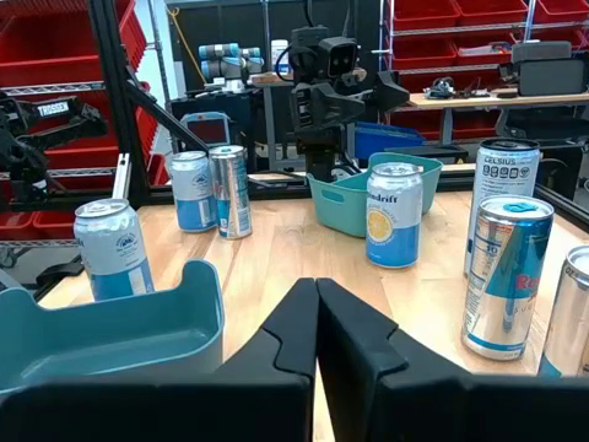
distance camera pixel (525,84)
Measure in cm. Approximately 216.6 cm.
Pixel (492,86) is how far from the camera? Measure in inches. It's 109.2 in away.
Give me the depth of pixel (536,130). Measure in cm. That's 256.8 cm.
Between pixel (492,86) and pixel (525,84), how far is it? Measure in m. My estimate is 0.647 m.
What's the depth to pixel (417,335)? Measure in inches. About 15.1 in from the camera.
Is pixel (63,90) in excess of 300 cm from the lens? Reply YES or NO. NO
